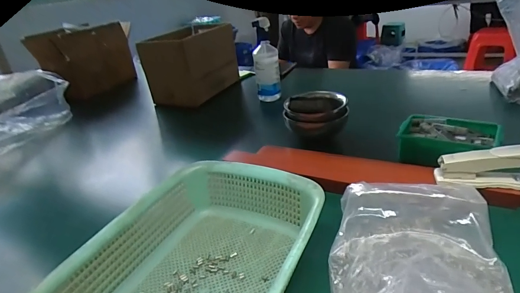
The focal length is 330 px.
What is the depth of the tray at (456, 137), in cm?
56.2
